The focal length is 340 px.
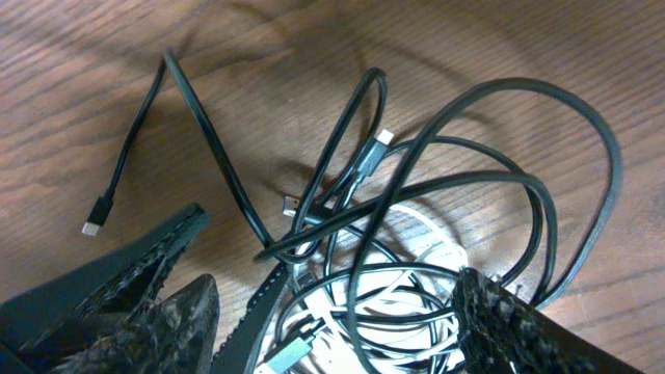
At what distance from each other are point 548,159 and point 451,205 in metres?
0.065

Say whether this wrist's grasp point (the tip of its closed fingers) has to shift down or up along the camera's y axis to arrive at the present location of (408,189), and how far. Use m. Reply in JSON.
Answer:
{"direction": "up", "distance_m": 0.032}

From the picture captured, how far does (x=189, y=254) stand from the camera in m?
0.239

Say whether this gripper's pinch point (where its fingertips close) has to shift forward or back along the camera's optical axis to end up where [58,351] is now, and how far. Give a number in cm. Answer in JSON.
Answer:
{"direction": "forward", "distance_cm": 2.9}

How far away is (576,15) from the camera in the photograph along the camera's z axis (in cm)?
19.7

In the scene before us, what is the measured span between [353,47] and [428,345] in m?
0.201

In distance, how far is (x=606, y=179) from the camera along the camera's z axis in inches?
8.16

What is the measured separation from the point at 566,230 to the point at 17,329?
277 millimetres

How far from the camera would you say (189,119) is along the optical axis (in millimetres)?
227

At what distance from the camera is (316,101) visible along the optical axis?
0.218 meters

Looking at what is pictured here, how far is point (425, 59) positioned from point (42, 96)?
264 mm

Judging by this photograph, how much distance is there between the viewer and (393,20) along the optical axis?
0.679 feet

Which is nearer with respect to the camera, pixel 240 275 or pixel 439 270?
pixel 439 270

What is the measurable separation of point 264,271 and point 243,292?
0.074ft

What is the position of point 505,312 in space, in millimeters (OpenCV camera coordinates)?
(39, 28, 74)

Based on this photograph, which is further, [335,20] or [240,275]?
[240,275]

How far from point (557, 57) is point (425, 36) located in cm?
8.0

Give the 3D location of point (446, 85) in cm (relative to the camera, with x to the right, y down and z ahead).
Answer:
(7.3, -6.2, 20.9)

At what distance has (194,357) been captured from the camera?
3.38 inches

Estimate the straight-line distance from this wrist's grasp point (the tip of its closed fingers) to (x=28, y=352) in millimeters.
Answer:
106

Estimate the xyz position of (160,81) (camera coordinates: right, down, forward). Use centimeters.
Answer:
(-11.4, -7.0, 22.6)

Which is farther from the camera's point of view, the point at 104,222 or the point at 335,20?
the point at 104,222

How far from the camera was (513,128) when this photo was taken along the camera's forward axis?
0.209 metres

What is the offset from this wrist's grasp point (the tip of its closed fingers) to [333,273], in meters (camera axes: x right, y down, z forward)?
(0.002, 0.023, 0.125)

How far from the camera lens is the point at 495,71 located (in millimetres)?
205
